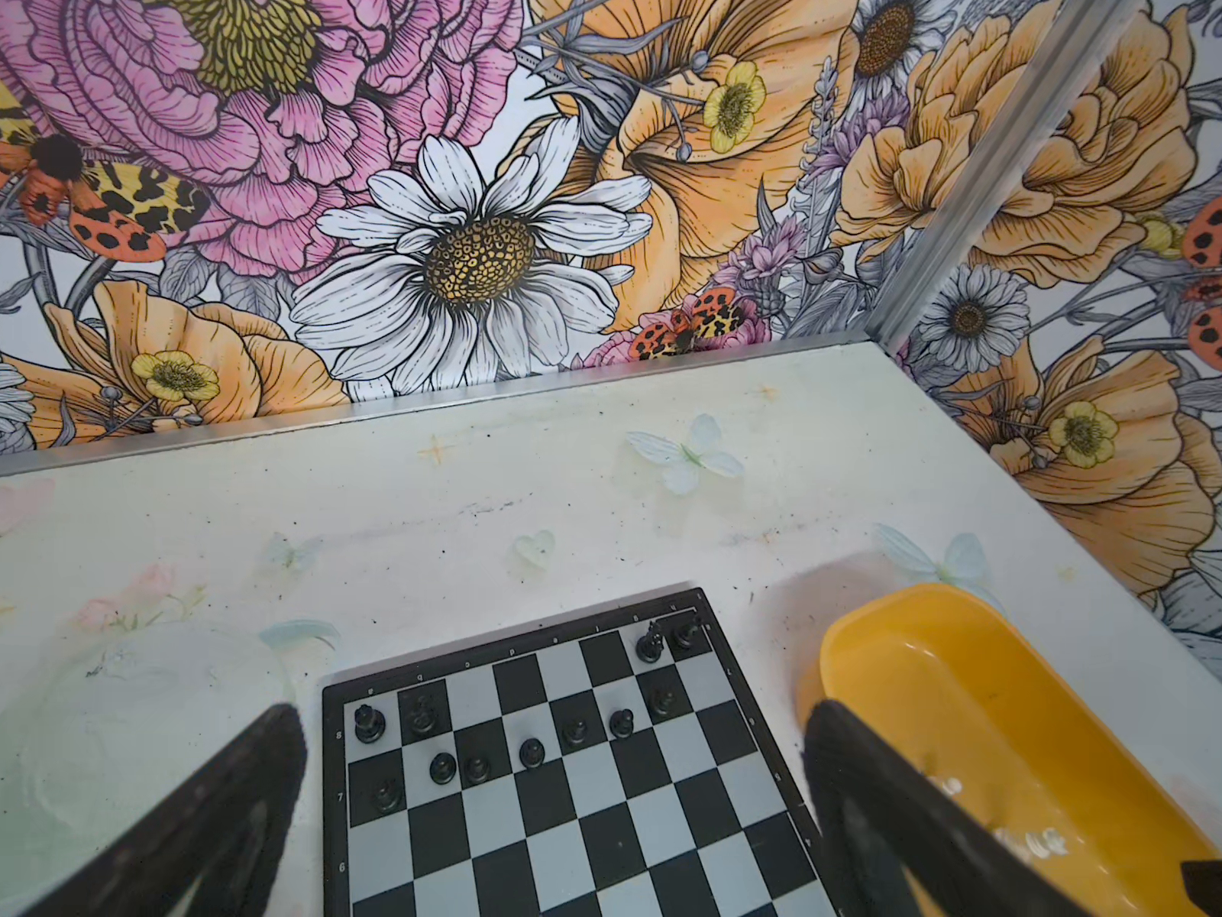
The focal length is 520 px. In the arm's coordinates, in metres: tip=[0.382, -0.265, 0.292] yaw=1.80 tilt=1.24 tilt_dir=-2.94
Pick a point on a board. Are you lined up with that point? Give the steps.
Board: pixel (546, 798)
Spot straight below the gripper: (503, 897)
Error right in the image: about 0.023 m
Error up in the image: about 0.043 m
Image right, in the arm's axes = (cos(yaw), sin(yaw)) = (cos(1.80), sin(1.80)) = (-0.227, 0.974)
Image up, in the arm's axes = (-sin(yaw), cos(yaw)) = (-0.974, -0.227)
Move = error right * image right + error up * image up = 0.023 * (-0.227, 0.974) + 0.043 * (-0.974, -0.227) = (-0.047, 0.013) m
New position = tip + move = (0.382, -0.265) + (-0.047, 0.013) = (0.335, -0.252) m
Length of the move = sqrt((-0.047)^2 + 0.013^2) = 0.049 m
Lined up (within 0.02 m)? 0.049 >= 0.02, so no
